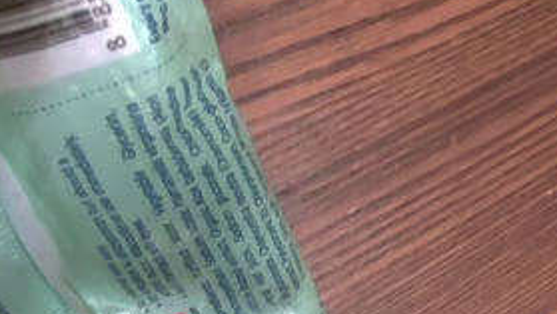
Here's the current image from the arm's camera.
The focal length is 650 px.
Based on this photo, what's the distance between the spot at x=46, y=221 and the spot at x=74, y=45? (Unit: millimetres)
23 mm or so.
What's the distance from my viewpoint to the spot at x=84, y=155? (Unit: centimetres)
Around 8.1 cm.
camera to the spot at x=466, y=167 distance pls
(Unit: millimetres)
That's 148 mm.
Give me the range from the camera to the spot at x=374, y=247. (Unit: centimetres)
It's 14.6 cm away.
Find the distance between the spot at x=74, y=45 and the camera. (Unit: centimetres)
About 7.5 cm from the camera.
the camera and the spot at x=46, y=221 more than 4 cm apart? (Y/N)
Y.
